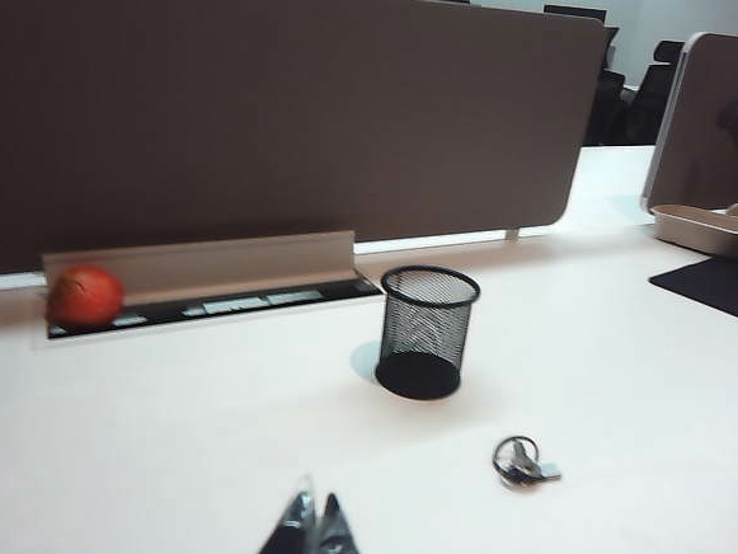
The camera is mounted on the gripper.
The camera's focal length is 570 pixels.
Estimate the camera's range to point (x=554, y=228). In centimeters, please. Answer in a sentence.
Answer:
The depth is 106.2 cm.
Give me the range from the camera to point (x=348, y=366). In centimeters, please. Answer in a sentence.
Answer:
It's about 56.5 cm away.
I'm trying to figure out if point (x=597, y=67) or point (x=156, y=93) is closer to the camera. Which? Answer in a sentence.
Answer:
It looks like point (x=156, y=93) is nearer.
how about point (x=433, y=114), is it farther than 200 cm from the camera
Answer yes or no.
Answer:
no
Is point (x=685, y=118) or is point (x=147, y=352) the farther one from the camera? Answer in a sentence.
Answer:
That's point (x=685, y=118).
